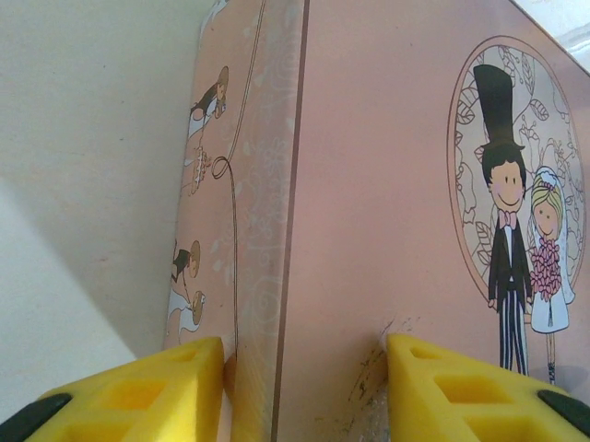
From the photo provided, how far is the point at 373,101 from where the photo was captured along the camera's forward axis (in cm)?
10.3

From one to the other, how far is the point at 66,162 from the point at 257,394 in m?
0.11

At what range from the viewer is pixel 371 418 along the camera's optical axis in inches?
3.62

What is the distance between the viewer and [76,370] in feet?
0.41

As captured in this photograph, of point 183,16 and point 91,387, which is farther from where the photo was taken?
point 183,16

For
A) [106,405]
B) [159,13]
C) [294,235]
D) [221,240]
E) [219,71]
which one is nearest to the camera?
[106,405]

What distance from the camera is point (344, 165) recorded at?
3.74 inches

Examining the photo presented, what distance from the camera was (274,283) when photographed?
3.22 inches

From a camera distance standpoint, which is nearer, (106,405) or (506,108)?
(106,405)

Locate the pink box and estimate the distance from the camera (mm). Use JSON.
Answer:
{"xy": [387, 203], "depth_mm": 103}

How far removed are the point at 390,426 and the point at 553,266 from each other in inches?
4.62

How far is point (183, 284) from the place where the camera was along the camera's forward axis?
0.13m

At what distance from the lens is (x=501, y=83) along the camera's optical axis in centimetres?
14.2

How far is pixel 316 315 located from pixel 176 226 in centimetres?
8.2

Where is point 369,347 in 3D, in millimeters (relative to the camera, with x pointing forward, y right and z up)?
(94, 19, -33)

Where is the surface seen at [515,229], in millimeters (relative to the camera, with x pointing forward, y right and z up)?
(141, 86, -4)

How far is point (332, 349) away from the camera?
3.45 inches

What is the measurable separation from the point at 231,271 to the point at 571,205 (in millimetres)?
167
